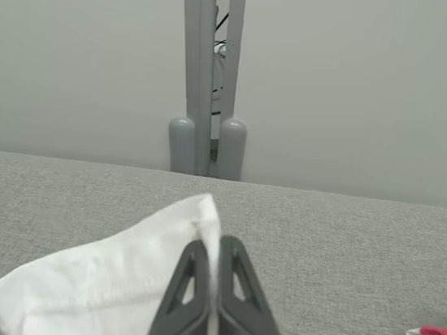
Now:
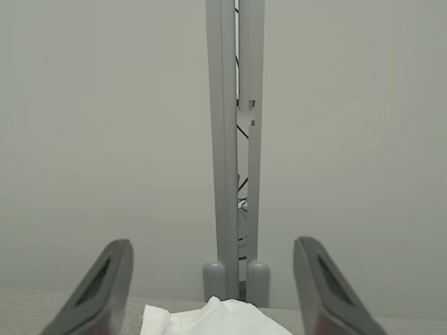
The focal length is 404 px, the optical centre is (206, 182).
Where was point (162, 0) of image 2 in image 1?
out of view
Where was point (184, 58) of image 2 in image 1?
out of view
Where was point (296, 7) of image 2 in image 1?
out of view
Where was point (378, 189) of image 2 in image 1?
[388, 42]
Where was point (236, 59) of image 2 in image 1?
out of view
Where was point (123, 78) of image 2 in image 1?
out of view
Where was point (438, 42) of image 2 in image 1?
out of view
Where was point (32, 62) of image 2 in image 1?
out of view
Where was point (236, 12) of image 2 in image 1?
out of view
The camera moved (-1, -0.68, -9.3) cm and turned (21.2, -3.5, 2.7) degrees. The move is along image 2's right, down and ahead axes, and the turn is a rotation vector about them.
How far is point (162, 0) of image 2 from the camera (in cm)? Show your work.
Same point in image 1: out of view, so can't triangulate
Estimated depth ≈ 50.5 cm
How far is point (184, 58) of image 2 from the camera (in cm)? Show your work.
Same point in image 1: out of view, so can't triangulate
Estimated depth ≈ 53.1 cm
